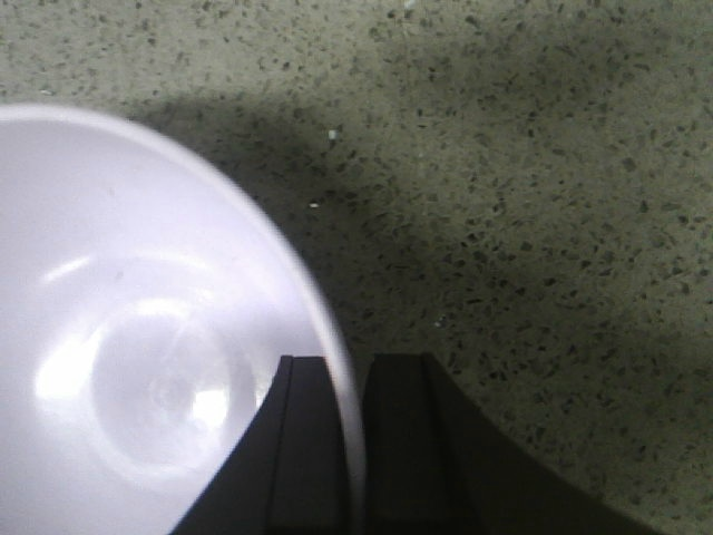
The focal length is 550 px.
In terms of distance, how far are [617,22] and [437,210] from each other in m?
0.07

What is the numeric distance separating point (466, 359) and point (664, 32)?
0.326 ft

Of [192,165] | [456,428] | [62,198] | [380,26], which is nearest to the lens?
[456,428]

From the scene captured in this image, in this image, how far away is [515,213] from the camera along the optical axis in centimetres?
14.8

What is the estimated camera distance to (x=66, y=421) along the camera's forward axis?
159 mm

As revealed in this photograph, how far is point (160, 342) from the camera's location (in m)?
0.16

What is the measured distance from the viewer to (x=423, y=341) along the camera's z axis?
0.495ft

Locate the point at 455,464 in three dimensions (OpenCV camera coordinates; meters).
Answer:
(0.014, 0.031, 0.079)

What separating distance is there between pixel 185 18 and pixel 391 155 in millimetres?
73

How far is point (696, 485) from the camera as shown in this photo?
14.1 centimetres

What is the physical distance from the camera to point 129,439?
0.525 feet

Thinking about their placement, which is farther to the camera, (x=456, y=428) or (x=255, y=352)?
(x=255, y=352)

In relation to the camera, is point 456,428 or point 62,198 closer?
point 456,428

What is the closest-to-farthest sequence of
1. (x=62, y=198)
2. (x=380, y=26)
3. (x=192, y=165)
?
(x=192, y=165) < (x=62, y=198) < (x=380, y=26)

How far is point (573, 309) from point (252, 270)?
8.4cm

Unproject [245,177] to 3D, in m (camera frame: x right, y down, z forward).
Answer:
(-0.031, -0.020, 0.159)

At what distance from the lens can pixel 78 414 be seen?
0.16 m

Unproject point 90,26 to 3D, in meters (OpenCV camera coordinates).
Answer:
(-0.079, -0.067, 0.167)

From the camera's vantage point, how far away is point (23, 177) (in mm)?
122

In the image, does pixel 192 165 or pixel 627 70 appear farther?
pixel 627 70

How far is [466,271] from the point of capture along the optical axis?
15.0cm

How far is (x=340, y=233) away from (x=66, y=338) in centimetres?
8.4

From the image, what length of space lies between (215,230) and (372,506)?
81 millimetres
